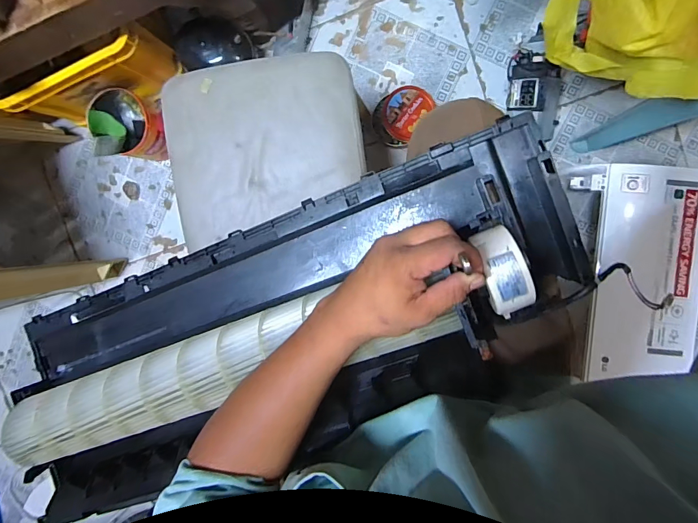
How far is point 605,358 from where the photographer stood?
809 mm

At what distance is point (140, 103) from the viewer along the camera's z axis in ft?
3.072

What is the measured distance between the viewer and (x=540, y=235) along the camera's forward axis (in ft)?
1.513

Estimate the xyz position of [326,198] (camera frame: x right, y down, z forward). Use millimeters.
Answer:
(-28, -84, 508)

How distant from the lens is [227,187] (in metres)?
0.590

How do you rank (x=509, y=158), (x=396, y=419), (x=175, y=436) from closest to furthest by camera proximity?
(x=396, y=419) < (x=509, y=158) < (x=175, y=436)

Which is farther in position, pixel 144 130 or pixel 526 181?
pixel 144 130

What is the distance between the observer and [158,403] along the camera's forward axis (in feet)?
1.586

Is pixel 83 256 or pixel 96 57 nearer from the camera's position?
pixel 96 57

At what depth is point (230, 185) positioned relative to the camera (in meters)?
0.589

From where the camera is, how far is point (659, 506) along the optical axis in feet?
0.631

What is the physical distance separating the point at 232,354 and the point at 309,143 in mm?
314

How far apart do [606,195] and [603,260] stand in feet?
0.449

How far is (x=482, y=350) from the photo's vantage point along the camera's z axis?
370 millimetres

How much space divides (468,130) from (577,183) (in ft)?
1.749

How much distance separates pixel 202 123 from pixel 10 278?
614 mm

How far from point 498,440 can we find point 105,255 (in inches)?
46.69

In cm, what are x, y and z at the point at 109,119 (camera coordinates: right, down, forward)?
(-58.7, -35.1, 96.0)

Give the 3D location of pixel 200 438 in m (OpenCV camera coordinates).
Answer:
(-0.148, 0.177, 0.405)

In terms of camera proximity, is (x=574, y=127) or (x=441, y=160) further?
(x=574, y=127)

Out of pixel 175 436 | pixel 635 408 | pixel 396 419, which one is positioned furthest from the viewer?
pixel 175 436

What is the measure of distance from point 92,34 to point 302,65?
0.515 meters

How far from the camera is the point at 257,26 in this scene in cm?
92.0
